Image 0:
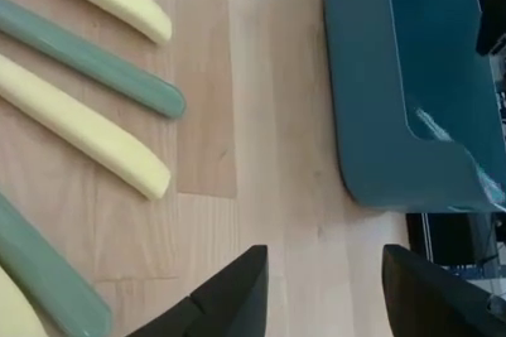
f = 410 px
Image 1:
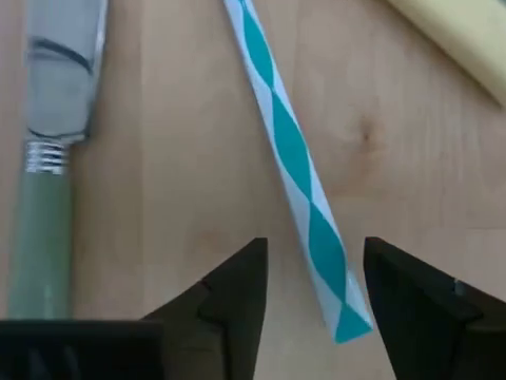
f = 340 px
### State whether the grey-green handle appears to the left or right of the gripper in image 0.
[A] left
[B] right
[A]

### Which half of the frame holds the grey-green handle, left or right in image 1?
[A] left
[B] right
[A]

